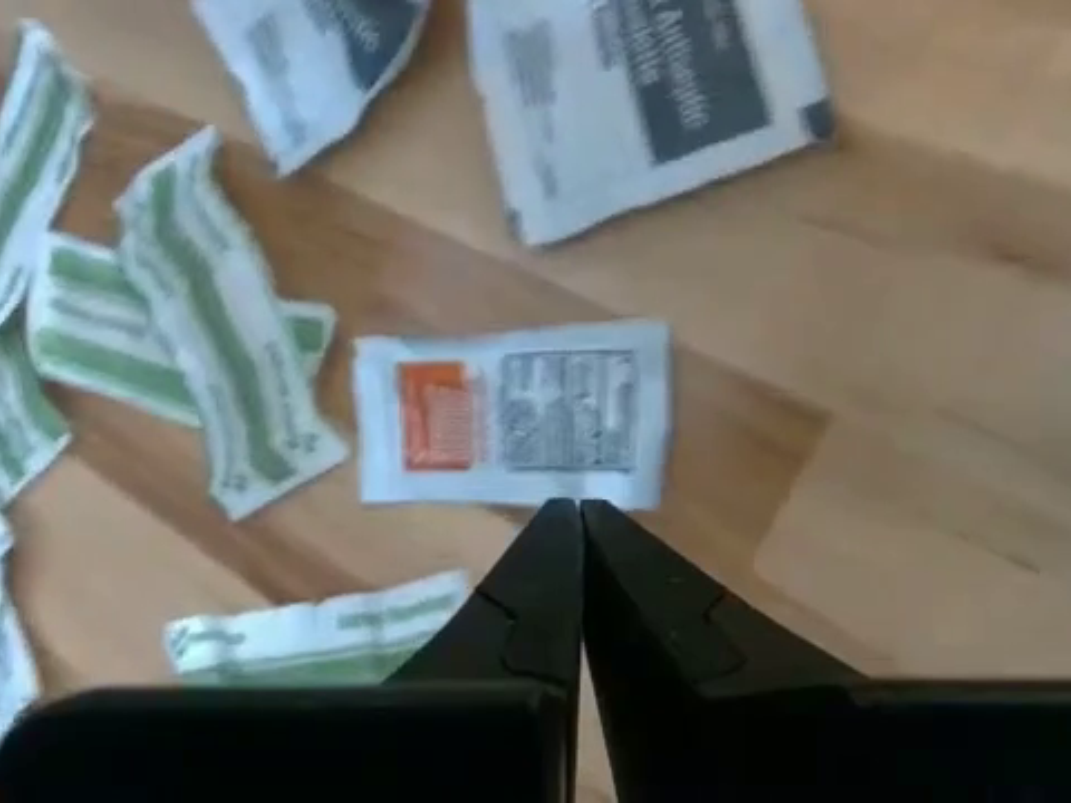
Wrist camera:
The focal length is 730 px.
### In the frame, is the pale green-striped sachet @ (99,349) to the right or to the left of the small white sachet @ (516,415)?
Left.

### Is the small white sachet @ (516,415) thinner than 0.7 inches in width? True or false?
False.

